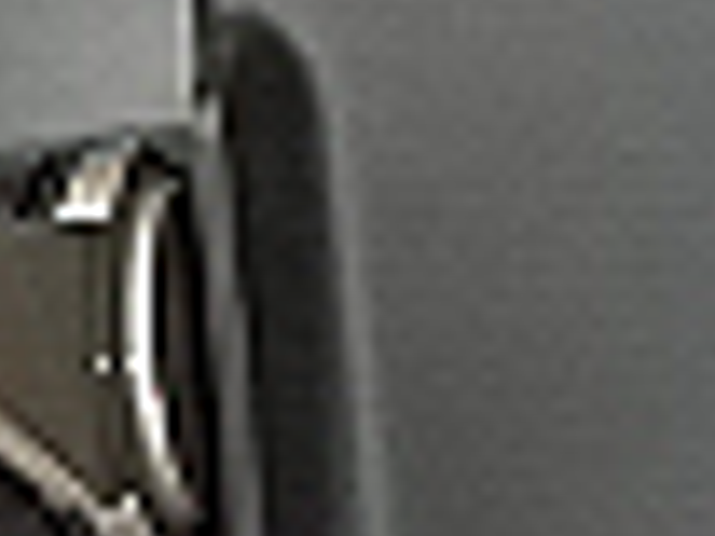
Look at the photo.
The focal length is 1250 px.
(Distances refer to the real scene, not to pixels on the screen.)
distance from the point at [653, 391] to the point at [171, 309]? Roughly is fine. That's roughly 0.14 m.
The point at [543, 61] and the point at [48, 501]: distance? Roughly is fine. 0.21 m
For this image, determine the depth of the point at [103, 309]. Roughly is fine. 0.39 m or so.
